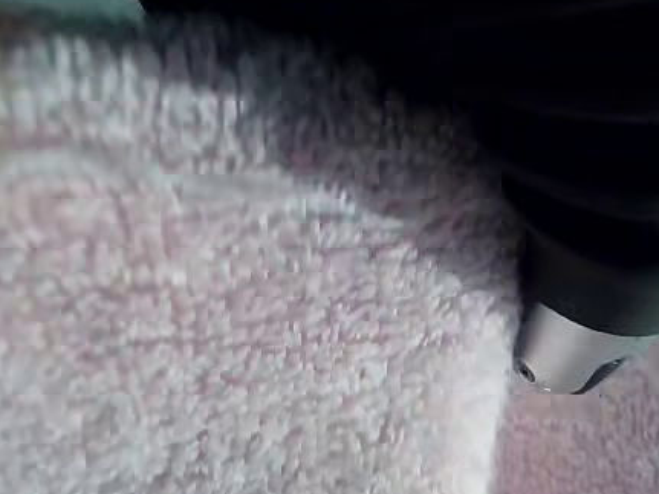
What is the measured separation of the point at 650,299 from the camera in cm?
6.7

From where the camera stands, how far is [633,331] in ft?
0.230

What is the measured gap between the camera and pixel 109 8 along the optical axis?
125mm

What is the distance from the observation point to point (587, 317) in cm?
7.0

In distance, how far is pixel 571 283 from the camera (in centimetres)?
6.9
